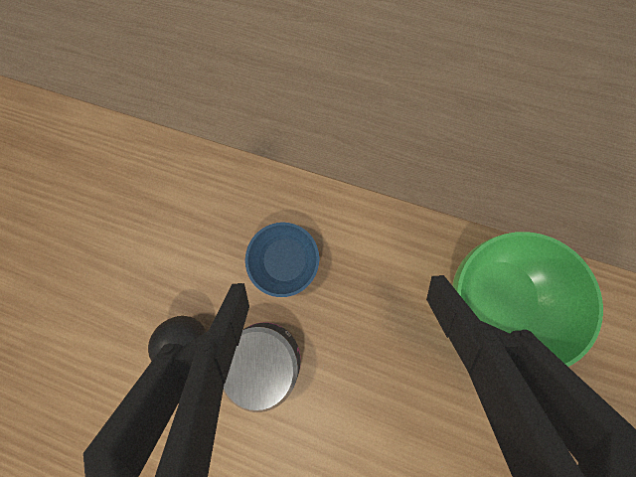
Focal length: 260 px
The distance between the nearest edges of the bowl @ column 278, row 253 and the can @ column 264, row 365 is 3.2 cm.
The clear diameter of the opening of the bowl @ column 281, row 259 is 7.8 cm.
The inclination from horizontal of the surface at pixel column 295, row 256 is 0°.
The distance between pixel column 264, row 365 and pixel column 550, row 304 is 31.4 cm.
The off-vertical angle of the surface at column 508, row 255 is 52°.
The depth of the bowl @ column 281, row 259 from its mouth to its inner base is 1.7 cm.
